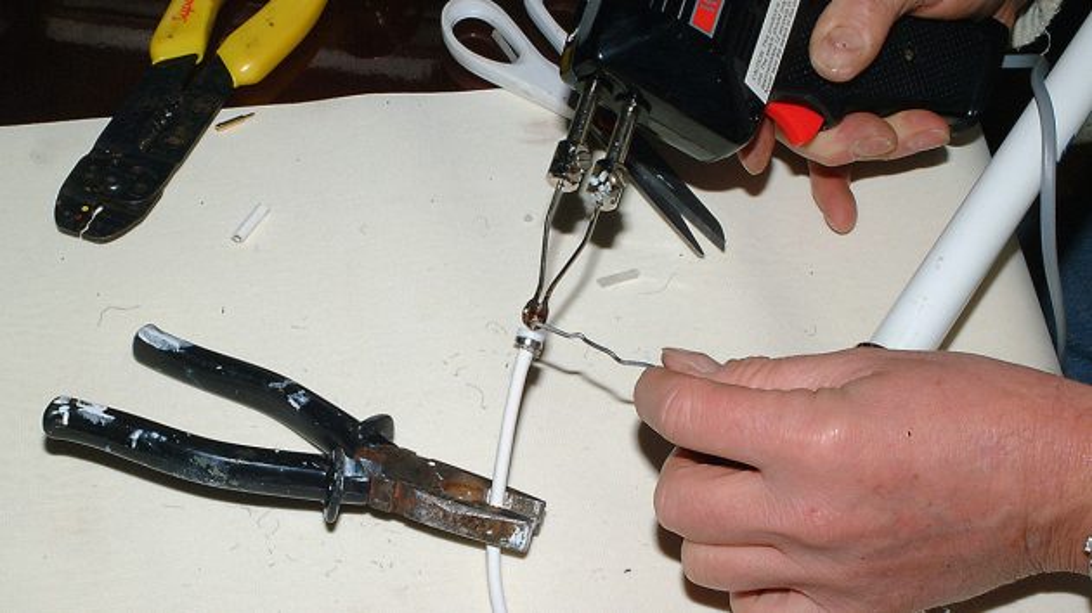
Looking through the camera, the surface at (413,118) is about 0.701 m away.
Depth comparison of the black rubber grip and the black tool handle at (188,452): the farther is the black rubber grip.
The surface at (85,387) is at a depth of 0.619 m.
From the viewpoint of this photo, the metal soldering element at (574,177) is 0.588 m away.
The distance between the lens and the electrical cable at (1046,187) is 0.639 m.
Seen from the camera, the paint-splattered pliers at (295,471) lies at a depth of 0.570 m.
